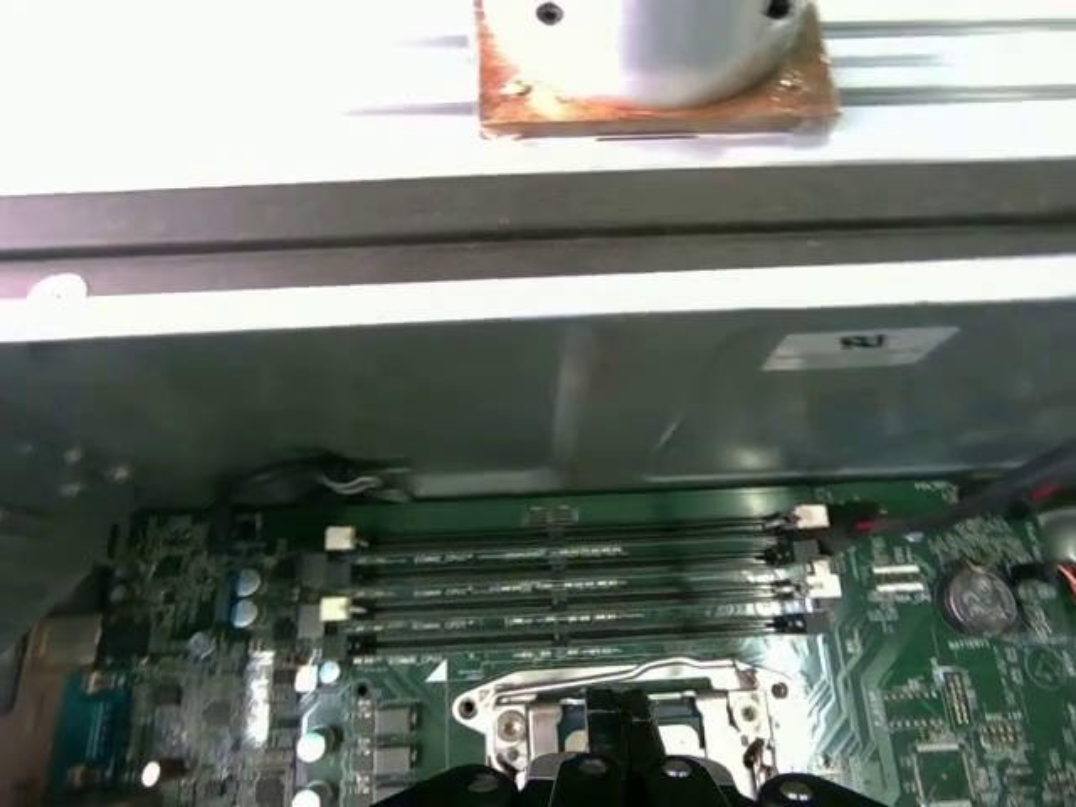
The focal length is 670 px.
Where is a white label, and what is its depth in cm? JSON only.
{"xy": [898, 345], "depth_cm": 11.9}
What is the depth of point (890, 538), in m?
0.216
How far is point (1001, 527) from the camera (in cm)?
21.9
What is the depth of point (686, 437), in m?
0.169
